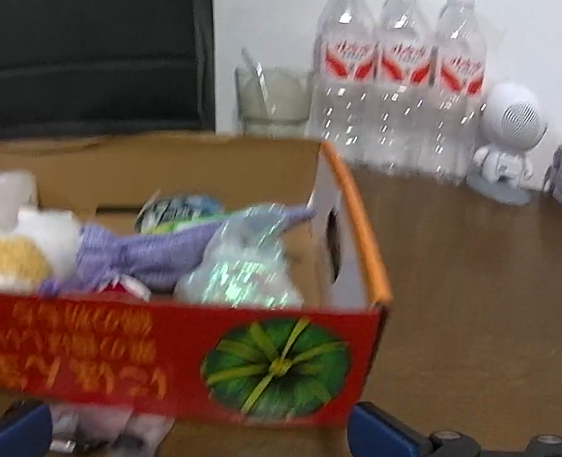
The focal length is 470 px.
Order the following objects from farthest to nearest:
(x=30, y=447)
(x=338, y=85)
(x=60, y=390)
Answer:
1. (x=338, y=85)
2. (x=60, y=390)
3. (x=30, y=447)

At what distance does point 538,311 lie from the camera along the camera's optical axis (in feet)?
1.024

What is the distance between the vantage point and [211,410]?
0.642ft

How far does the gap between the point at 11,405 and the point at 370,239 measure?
0.194m

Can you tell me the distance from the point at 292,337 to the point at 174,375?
0.175 feet

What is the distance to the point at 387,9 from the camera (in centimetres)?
47.6

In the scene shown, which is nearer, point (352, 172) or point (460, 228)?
point (460, 228)

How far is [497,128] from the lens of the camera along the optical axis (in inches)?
19.28

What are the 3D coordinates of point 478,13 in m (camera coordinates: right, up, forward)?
(0.244, 0.262, 0.490)

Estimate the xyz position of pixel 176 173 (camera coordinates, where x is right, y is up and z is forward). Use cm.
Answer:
(-8.5, 4.6, 38.2)

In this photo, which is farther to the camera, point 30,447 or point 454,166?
point 454,166

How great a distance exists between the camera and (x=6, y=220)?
1.024ft

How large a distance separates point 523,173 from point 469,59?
154 millimetres

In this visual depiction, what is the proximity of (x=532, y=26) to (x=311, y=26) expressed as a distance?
280mm

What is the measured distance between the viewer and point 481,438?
0.205 m

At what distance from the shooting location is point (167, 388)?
0.188 metres

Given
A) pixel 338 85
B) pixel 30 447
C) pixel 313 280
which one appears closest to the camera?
pixel 30 447

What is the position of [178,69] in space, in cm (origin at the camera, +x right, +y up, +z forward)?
(-9.2, 15.3, 42.5)

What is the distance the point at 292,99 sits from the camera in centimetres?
50.6

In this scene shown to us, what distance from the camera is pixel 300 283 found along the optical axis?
31.7cm

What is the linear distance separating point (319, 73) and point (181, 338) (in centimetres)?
38.9

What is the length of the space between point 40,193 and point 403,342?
0.326 metres

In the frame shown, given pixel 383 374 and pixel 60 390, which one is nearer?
pixel 60 390
